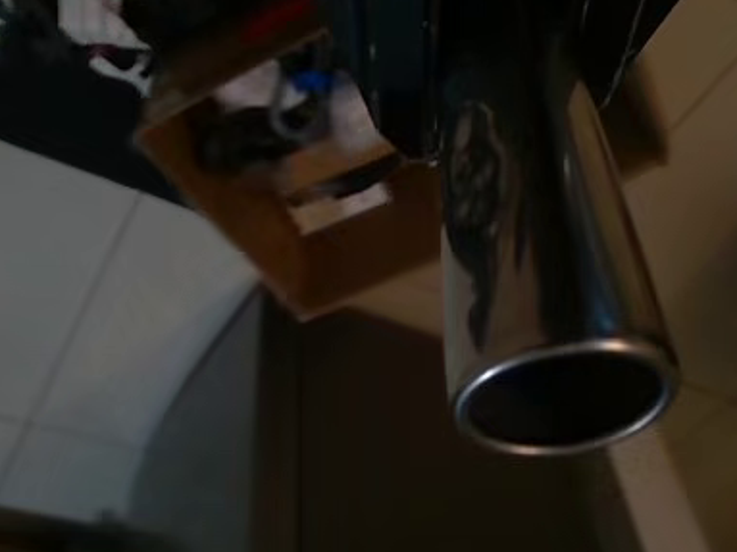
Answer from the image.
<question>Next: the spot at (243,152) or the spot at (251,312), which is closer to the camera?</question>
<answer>spot at (243,152)</answer>
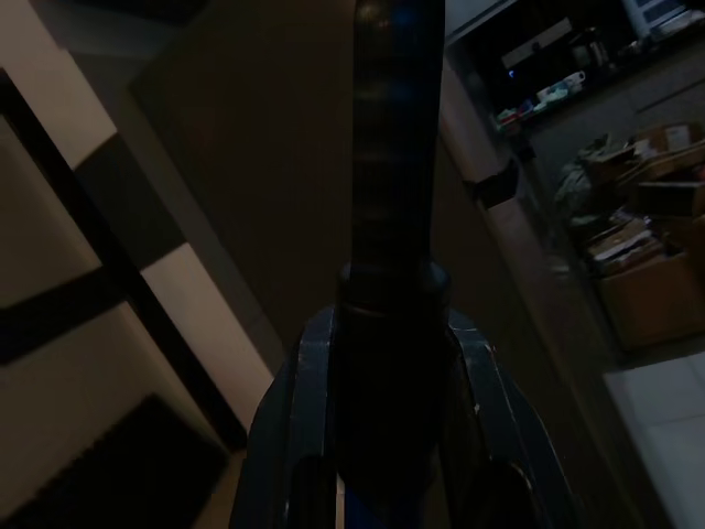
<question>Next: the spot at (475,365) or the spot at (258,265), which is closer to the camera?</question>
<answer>spot at (475,365)</answer>
